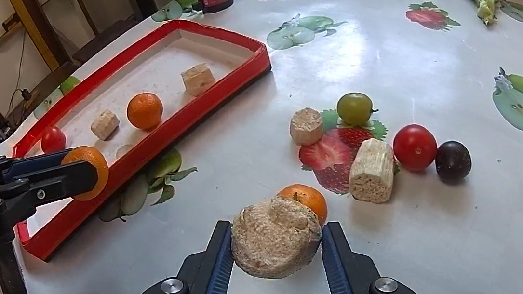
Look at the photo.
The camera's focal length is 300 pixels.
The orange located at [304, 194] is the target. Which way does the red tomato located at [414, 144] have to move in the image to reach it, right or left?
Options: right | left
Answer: left
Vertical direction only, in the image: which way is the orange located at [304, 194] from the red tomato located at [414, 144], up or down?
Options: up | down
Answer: down
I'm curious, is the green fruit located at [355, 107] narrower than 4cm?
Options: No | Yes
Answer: Yes
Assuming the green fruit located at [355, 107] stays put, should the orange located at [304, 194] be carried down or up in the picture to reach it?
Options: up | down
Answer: up
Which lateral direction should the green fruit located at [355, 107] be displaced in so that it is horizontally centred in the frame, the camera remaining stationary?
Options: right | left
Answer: left
